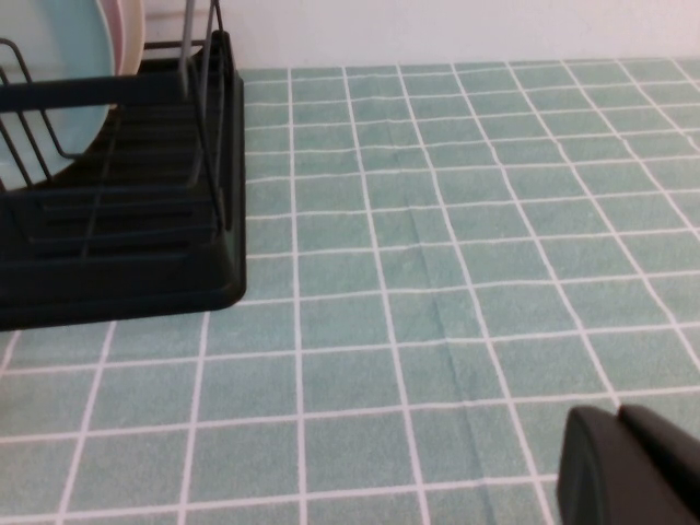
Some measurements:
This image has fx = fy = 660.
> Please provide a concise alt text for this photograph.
A black rack holding plates stands on a green tiled surface with pale grout lines.
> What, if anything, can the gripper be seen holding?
Nothing visible.
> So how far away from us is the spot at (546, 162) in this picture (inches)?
19.2 inches
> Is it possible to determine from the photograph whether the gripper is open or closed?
No, too little of it is visible.
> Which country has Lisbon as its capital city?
Portugal
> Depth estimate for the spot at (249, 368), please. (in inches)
13.6 inches
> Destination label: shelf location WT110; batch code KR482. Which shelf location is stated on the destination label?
The stated shelf location is WT110.
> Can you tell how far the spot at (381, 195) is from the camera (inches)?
18.0 inches
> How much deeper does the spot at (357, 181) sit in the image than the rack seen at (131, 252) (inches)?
3.8 inches
